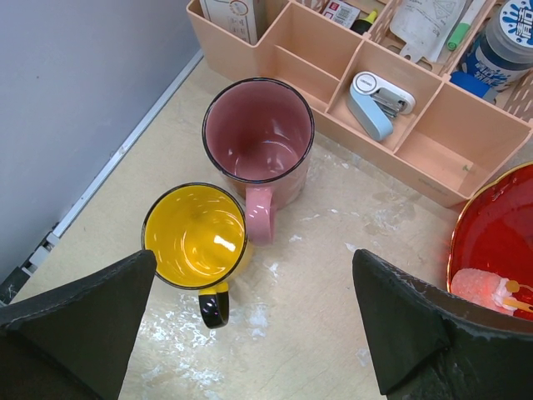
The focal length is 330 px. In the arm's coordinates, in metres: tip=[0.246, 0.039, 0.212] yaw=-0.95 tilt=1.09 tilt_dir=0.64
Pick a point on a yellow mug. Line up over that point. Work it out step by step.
Yellow mug: at (193, 227)
Where the gripper would land: (270, 274)
Offset right in the image ≈ -0.081 m
Offset up in the image ≈ 0.049 m
Image right, in the arm's axes = (cos(yaw), sin(yaw)) = (cos(-0.95), sin(-0.95)) = (0.582, -0.813)
Image up, in the arm's axes = (-sin(yaw), cos(yaw)) = (0.813, 0.582)
Move = offset right × image right + offset up × image up = -0.081 × (0.582, -0.813) + 0.049 × (0.813, 0.582) = (-0.007, 0.094) m
Target = tip + move = (0.246, 0.039) + (-0.007, 0.094) = (0.239, 0.133) m
Distance to move = √((-0.007)² + 0.094²) = 0.094 m
Lined up before moving (within 0.02 m)? 0.094 ≥ 0.02, so no
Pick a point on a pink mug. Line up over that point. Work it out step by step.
Pink mug: at (258, 131)
Where the gripper would land: (270, 274)
Offset right in the image ≈ -0.010 m
Offset up in the image ≈ 0.140 m
Image right, in the arm's axes = (cos(yaw), sin(yaw)) = (cos(-0.95), sin(-0.95)) = (0.582, -0.813)
Image up, in the arm's axes = (-sin(yaw), cos(yaw)) = (0.813, 0.582)
Move = offset right × image right + offset up × image up = -0.010 × (0.582, -0.813) + 0.140 × (0.813, 0.582) = (0.108, 0.090) m
Target = tip + move = (0.246, 0.039) + (0.108, 0.090) = (0.354, 0.129) m
Distance to move = √(0.108² + 0.090²) = 0.141 m
Lined up before moving (within 0.02 m)? 0.141 ≥ 0.02, so no
